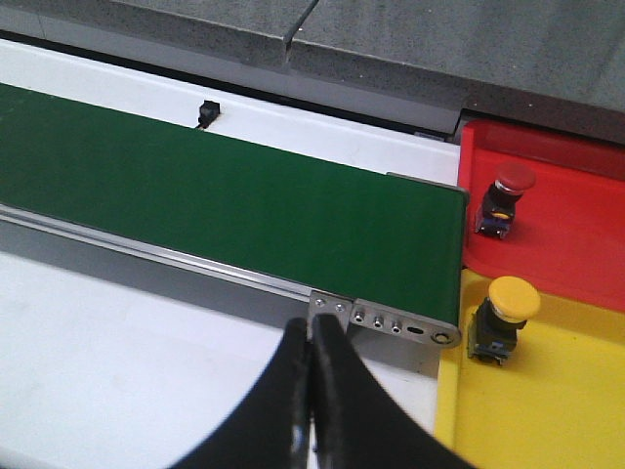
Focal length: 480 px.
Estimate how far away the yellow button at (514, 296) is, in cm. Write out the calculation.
Real size ≈ 3.5 cm
Edge pixels: (506, 276), (524, 320)
Size in the image = √((524 - 506)² + (320 - 276)²) = 48 px
Distance from the camera = focal length · real size / size in the image = 480 · 3.5 / 48 = 35.0 cm
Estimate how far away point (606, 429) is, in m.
0.372
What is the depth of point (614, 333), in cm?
42.2
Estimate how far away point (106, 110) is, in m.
0.490
